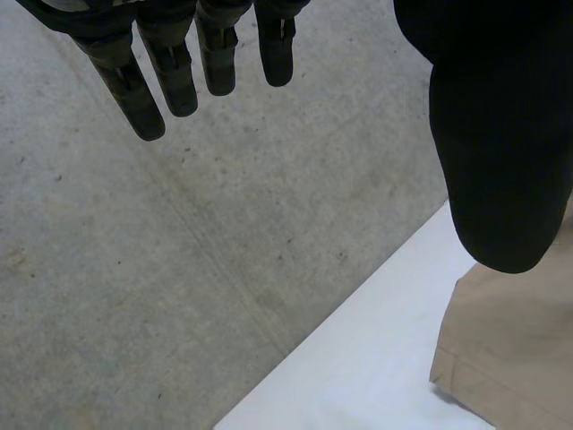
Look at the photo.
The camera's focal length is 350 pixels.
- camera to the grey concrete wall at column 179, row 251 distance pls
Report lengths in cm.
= 62.6
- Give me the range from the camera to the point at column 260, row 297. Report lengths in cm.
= 66.2
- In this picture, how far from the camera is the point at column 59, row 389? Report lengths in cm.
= 52.6
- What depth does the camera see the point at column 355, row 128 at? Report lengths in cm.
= 81.6
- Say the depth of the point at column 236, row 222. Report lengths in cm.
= 67.4
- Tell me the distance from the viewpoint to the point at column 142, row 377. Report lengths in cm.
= 56.8
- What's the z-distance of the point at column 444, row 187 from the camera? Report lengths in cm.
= 88.1
